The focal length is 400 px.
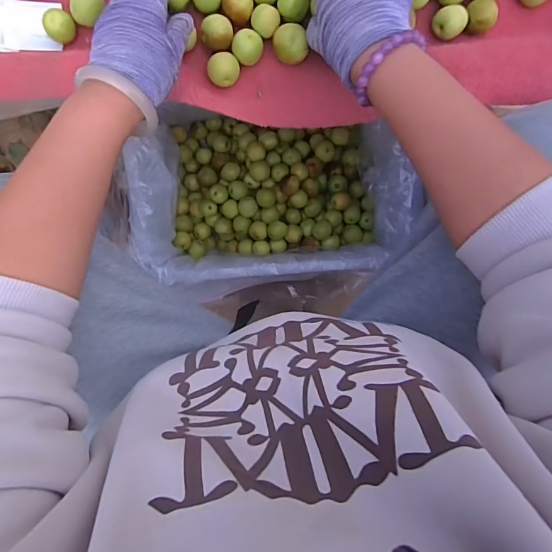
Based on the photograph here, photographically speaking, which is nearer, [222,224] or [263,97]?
[263,97]

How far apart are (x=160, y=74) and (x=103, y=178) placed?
10.4cm

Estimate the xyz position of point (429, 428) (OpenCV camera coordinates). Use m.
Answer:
(0.078, 0.077, 0.205)

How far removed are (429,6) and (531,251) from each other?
0.304m

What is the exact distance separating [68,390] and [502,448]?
0.277 metres

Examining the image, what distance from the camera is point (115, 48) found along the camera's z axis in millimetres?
334

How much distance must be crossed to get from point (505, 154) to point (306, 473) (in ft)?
0.853

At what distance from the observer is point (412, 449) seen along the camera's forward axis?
0.203m

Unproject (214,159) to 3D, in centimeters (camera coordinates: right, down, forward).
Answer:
(-10.9, -20.6, 71.1)

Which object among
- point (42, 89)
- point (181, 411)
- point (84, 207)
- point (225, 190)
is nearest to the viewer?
point (181, 411)

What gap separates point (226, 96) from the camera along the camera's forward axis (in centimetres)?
43.2

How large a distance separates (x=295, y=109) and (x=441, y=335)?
0.292 meters

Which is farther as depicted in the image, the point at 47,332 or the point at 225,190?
the point at 225,190

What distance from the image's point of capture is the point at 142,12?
33.5 cm

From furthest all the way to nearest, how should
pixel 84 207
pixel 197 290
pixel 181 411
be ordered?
1. pixel 197 290
2. pixel 84 207
3. pixel 181 411

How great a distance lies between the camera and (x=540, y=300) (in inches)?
10.29

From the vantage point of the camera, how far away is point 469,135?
0.298 metres

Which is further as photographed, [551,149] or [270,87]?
[270,87]

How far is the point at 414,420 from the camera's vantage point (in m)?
0.210

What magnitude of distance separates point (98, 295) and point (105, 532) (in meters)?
0.237

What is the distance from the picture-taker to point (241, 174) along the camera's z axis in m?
0.695

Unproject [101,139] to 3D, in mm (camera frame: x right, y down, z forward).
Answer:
(-139, -109, 321)

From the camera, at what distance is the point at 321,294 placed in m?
0.695
